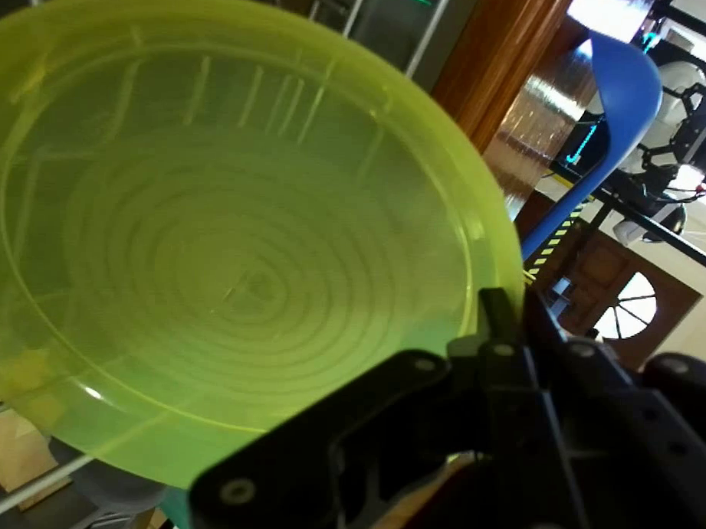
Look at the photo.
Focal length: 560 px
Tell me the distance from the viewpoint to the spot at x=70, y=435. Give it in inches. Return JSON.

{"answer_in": 9.0}

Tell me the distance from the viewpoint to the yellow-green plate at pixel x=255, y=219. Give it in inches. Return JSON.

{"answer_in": 7.9}

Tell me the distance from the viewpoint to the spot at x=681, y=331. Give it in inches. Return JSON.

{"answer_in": 162.1}

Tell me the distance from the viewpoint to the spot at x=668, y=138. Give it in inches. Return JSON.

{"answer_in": 36.6}

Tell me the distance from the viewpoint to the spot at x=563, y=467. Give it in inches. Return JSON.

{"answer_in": 3.2}

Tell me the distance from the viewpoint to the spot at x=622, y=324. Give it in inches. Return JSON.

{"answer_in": 178.9}

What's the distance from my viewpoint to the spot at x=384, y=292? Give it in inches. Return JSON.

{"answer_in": 8.0}

